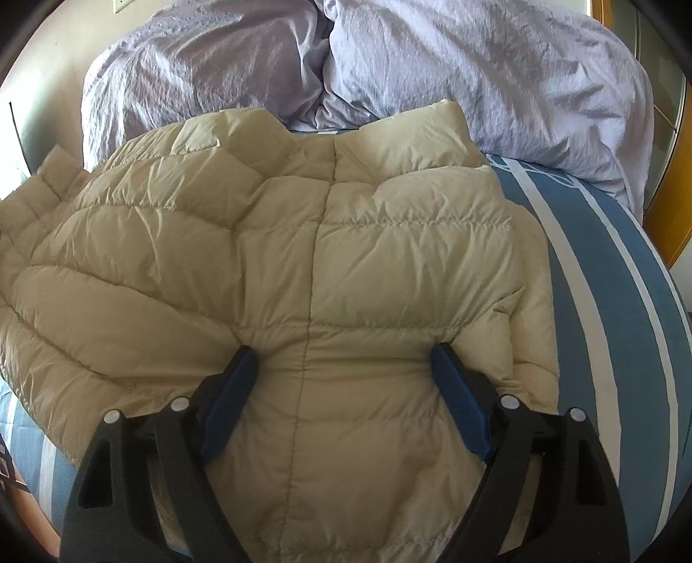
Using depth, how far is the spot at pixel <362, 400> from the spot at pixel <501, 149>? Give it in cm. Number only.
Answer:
35.4
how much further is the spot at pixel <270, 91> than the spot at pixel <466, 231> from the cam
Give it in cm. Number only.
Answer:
19.0
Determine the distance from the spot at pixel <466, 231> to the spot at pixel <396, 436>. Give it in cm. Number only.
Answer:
8.4
